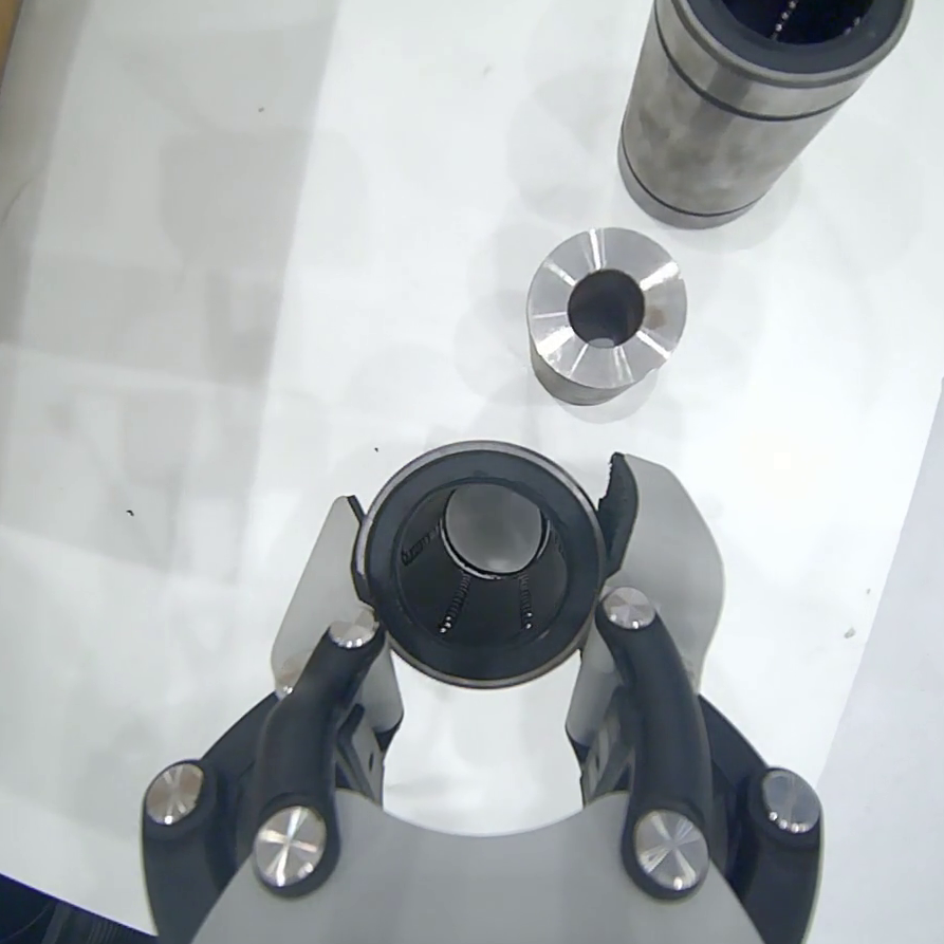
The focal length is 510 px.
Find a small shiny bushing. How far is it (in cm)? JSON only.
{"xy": [605, 316], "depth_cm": 12.3}
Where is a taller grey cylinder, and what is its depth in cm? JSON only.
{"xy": [744, 110], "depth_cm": 10.3}
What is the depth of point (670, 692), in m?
0.074
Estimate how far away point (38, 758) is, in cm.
20.7
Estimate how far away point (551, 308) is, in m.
0.121
